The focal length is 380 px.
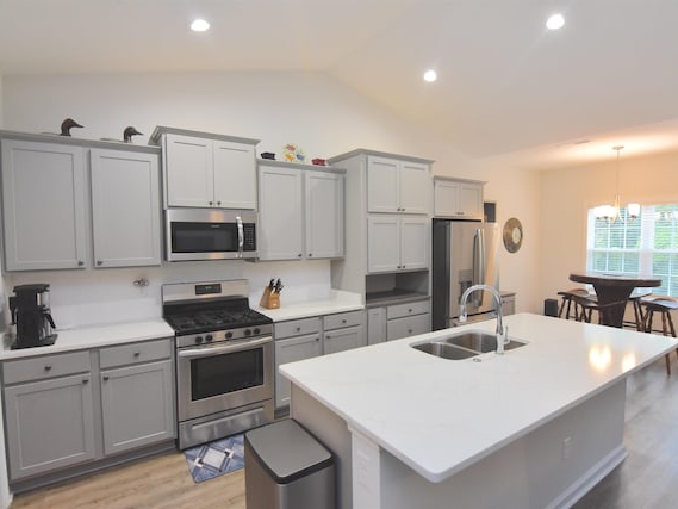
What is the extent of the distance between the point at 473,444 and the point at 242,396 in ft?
7.08

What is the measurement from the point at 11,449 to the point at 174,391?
91 centimetres

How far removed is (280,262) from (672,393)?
4.05 metres

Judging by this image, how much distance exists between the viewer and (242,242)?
3128 millimetres

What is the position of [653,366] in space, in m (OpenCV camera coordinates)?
(3.67, 1.31, 4.41)

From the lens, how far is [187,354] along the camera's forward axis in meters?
2.67

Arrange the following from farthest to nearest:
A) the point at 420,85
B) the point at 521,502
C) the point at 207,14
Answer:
the point at 420,85, the point at 207,14, the point at 521,502

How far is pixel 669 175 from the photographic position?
5199 mm

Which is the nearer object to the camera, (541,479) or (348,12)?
(541,479)

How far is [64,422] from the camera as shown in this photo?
2374mm

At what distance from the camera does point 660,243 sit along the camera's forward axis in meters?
5.36

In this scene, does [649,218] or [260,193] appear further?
[649,218]

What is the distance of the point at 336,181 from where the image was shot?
12.5 feet

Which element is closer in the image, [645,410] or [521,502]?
[521,502]

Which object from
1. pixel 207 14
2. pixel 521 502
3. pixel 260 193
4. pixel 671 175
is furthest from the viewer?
pixel 671 175

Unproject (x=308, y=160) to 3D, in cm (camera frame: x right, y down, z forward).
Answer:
(-33, -99, 395)

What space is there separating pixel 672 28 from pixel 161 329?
437 centimetres

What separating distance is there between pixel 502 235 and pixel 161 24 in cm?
531

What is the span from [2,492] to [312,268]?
276cm

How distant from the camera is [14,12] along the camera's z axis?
6.62 feet

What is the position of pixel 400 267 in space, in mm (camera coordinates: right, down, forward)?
(649, 138, 3956)

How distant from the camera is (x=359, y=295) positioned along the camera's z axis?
3.71 meters

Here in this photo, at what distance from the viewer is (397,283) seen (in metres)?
4.58
